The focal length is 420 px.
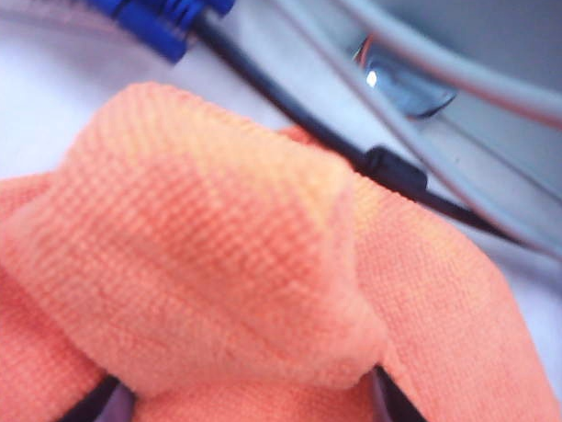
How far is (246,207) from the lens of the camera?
0.064m

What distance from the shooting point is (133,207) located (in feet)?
0.211

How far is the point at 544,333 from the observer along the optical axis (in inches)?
6.67

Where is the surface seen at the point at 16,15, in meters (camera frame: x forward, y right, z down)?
(0.122, -0.076, -0.056)

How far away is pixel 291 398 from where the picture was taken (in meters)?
0.083

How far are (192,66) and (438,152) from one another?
94 millimetres

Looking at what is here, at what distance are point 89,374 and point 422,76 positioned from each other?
14.5 centimetres

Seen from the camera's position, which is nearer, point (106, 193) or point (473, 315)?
point (106, 193)

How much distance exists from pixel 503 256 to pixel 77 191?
0.545 ft

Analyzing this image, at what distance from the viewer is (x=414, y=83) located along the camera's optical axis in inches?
6.23

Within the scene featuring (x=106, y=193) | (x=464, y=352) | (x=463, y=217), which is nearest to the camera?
(x=106, y=193)

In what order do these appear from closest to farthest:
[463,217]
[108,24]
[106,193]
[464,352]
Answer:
[106,193] < [464,352] < [108,24] < [463,217]

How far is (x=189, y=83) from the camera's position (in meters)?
0.138

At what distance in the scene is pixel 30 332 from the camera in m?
0.078

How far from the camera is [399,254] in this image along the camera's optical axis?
0.093 metres

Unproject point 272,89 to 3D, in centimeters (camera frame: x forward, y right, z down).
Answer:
(13.6, -0.3, -3.9)

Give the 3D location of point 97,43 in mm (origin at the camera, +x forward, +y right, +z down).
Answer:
(129, -56, -51)

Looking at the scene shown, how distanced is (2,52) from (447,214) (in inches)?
5.98

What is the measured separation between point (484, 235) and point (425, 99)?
0.200ft

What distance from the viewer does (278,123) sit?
148 millimetres

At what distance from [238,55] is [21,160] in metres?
0.066

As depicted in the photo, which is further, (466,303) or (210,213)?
(466,303)

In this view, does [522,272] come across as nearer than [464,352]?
No
